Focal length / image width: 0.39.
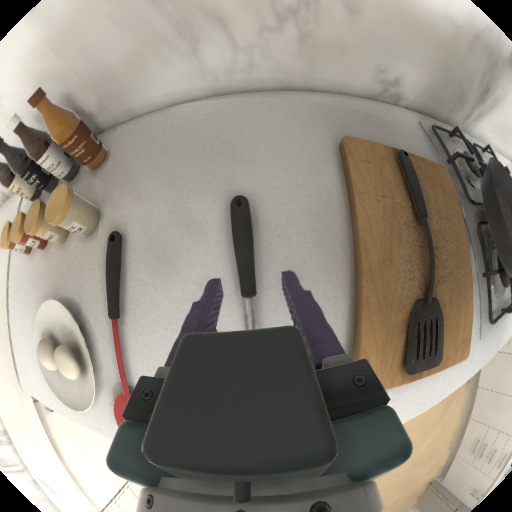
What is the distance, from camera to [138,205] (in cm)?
25.5

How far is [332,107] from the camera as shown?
0.290 metres

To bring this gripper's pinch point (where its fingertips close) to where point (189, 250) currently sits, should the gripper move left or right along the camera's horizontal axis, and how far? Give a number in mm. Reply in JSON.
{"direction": "left", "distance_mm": 79}

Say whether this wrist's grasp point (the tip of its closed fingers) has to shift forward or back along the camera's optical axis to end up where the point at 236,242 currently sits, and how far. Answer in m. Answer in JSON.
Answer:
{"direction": "forward", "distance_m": 0.058}

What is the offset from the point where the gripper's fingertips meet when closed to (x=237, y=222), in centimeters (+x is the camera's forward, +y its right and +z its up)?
(6.1, -1.8, 6.2)

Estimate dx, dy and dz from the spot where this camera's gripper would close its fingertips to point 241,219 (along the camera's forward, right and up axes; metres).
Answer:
(0.061, -0.013, 0.065)

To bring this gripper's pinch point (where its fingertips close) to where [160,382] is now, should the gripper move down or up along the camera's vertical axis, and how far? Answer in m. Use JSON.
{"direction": "down", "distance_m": 0.020}

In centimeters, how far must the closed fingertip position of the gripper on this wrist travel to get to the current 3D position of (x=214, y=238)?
9.9

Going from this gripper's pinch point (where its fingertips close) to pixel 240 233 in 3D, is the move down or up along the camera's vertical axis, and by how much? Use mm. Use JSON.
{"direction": "up", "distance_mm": 49}

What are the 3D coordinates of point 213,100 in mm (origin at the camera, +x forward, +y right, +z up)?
(299, -81, 297)

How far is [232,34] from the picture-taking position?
6.80 inches

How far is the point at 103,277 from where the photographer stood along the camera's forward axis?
0.235 m

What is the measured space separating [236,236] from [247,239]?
13 mm

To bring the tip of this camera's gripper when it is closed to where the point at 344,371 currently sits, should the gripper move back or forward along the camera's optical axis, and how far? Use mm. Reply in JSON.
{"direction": "back", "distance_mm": 115}

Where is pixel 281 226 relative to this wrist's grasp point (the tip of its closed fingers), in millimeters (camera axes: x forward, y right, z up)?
(75, 35, 59)

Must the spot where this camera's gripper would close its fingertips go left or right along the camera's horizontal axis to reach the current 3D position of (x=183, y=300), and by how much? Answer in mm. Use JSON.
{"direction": "left", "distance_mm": 84}

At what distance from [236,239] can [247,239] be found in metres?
0.013

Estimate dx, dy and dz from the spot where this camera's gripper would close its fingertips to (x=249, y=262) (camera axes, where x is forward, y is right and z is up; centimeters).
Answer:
(5.2, -0.4, 1.6)

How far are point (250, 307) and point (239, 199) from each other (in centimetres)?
12.7

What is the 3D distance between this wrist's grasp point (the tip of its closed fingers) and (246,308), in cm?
5.9
